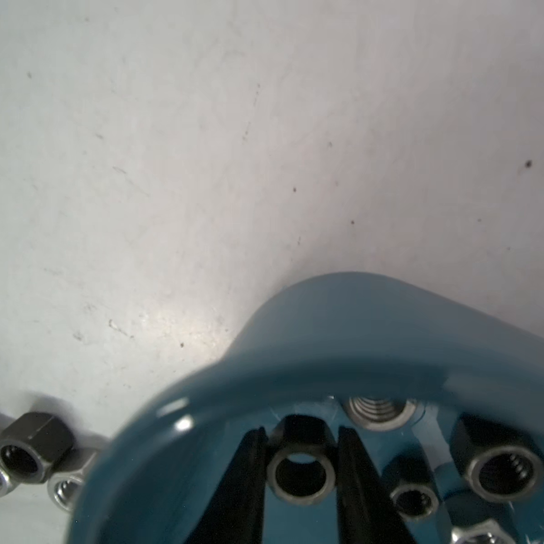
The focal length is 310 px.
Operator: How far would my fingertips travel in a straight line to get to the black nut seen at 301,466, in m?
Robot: Approximately 0.006 metres.
